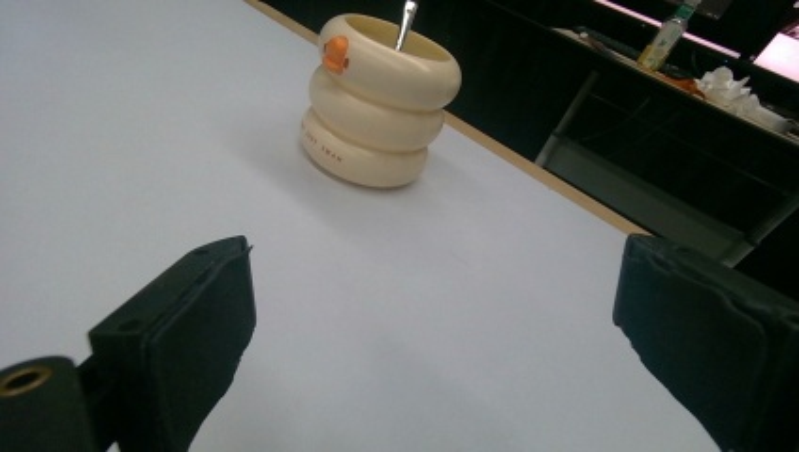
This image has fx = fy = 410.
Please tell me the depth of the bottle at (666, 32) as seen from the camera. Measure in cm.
Estimated at 113.1 centimetres.
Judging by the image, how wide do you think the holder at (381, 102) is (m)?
Best guess: 0.094 metres.
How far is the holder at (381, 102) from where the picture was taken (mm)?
266 millimetres or so.
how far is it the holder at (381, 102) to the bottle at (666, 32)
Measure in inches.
Somewhere around 48.7 inches.
